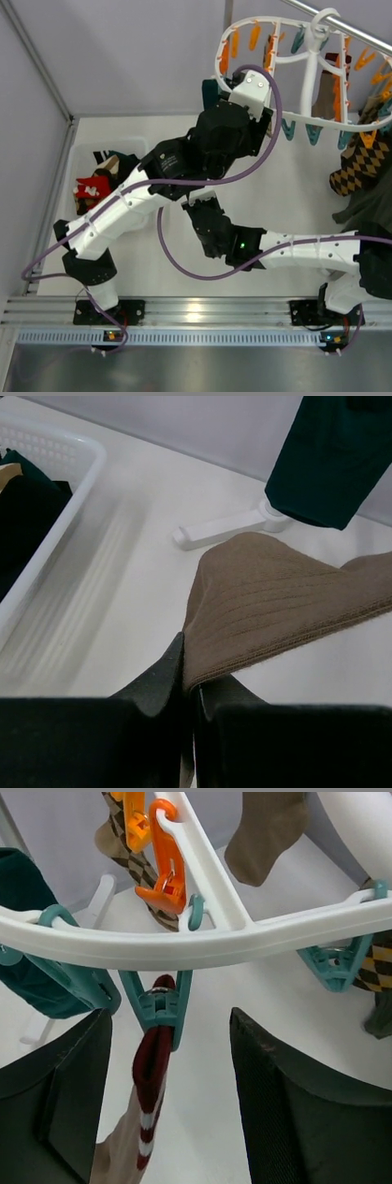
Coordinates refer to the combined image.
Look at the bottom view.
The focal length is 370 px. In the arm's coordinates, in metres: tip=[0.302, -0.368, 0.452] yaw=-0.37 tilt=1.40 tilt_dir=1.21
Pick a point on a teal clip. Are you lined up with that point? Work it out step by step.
Teal clip: at (157, 1008)
Where the gripper would land if lowered vertically: (167, 1017)
Gap right in the picture ≈ -0.004 m
Gap up in the picture ≈ 0.002 m
Picture right, in the arm's axes = (cos(yaw), sin(yaw)) = (cos(-0.37), sin(-0.37)) = (0.932, -0.362)
Picture up, in the arm's axes = (-sin(yaw), cos(yaw)) = (0.362, 0.932)
Move = gap right × picture right + gap up × picture up = -0.004 × (0.932, -0.362) + 0.002 × (0.362, 0.932) = (-0.003, 0.003) m
Target = tip + move = (0.302, -0.368) + (-0.003, 0.003) = (0.299, -0.365) m
Distance to move = √((-0.003)² + 0.003²) = 0.004 m
Lined up (within 0.02 m)? 0.004 < 0.02, so yes
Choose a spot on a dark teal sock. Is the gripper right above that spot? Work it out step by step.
Dark teal sock: at (21, 878)
Where the gripper would land if lowered vertically: (167, 1017)
Gap right in the picture ≈ -0.093 m
Gap up in the picture ≈ 0.103 m
Picture right, in the arm's axes = (cos(yaw), sin(yaw)) = (cos(-0.37), sin(-0.37)) = (0.932, -0.362)
Picture up, in the arm's axes = (-sin(yaw), cos(yaw)) = (0.362, 0.932)
Move = gap right × picture right + gap up × picture up = -0.093 × (0.932, -0.362) + 0.103 × (0.362, 0.932) = (-0.049, 0.130) m
Target = tip + move = (0.302, -0.368) + (-0.049, 0.130) = (0.253, -0.238) m
Distance to move = √((-0.049)² + 0.130²) = 0.139 m
Lined up (within 0.02 m)? 0.139 ≥ 0.02, so no
